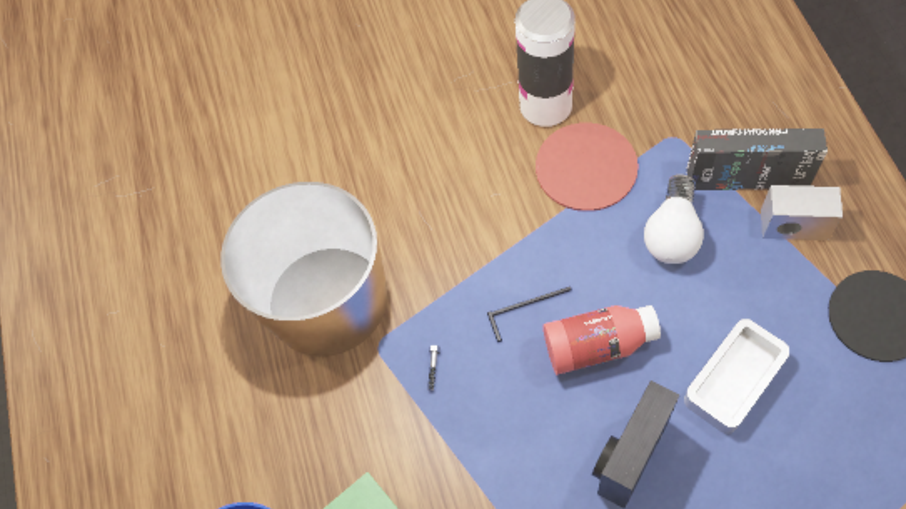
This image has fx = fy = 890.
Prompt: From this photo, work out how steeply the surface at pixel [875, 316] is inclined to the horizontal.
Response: approximately 0 deg

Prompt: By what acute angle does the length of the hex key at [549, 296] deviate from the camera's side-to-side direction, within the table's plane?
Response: approximately 17 deg

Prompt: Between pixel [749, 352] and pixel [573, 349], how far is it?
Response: approximately 0.160m

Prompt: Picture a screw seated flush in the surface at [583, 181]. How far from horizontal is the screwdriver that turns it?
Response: approximately 90 deg

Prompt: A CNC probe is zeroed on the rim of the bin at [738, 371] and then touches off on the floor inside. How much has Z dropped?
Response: approximately 0.015m

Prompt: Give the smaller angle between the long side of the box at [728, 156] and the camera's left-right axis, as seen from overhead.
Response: approximately 2 deg

